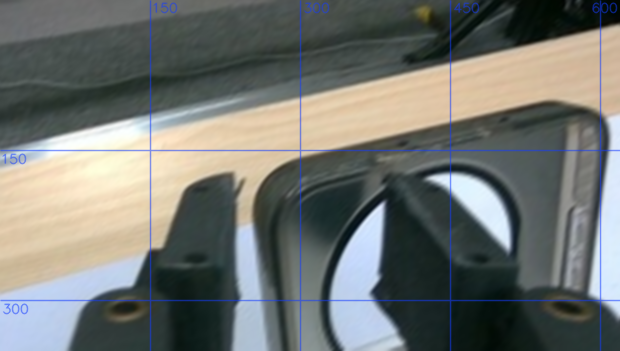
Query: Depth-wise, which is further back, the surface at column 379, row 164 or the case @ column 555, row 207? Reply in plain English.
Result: Between the surface at column 379, row 164 and the case @ column 555, row 207, the more distant from the lens is the case @ column 555, row 207.
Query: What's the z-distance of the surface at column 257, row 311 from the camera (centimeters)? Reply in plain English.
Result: The photo places the surface at column 257, row 311 at a depth of 23.9 centimetres.
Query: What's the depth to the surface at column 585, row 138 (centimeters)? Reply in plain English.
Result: Seen from the camera, the surface at column 585, row 138 lies at a depth of 12.0 centimetres.
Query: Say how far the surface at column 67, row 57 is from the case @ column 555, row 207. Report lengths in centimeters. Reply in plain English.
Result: The vector from the surface at column 67, row 57 to the case @ column 555, row 207 has a length of 146.7 centimetres.
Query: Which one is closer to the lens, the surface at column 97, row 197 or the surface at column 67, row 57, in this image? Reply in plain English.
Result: Of the two, the surface at column 97, row 197 and the surface at column 67, row 57, the one nearest the camera is the surface at column 97, row 197.
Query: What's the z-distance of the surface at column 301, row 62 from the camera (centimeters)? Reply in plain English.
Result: Seen from the camera, the surface at column 301, row 62 lies at a depth of 146.4 centimetres.
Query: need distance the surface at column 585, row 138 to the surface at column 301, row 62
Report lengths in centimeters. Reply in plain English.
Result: The direct distance between the surface at column 585, row 138 and the surface at column 301, row 62 works out to 137.7 centimetres.
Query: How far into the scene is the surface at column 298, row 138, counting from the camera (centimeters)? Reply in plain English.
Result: The z-distance from the camera to the surface at column 298, row 138 is 34.6 centimetres.
